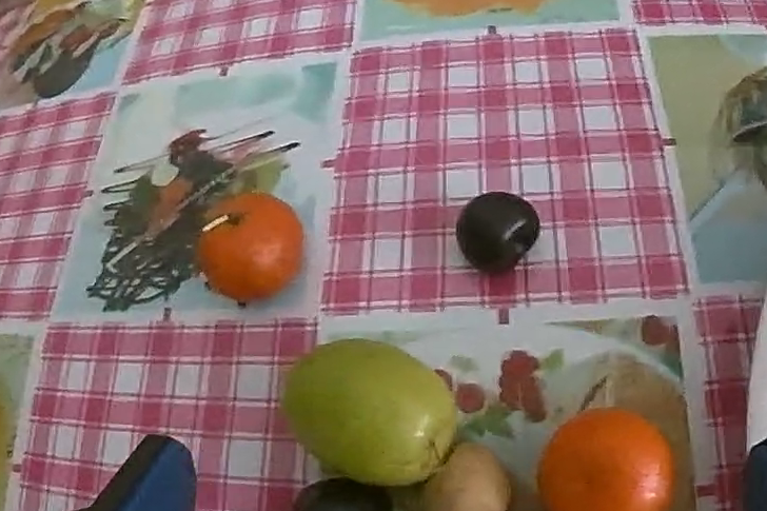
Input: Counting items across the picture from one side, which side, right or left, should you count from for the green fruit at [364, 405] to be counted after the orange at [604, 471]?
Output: Right.
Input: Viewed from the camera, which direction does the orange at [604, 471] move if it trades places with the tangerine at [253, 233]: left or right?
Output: Left.
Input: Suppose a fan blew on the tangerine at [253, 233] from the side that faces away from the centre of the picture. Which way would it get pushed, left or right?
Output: Right.
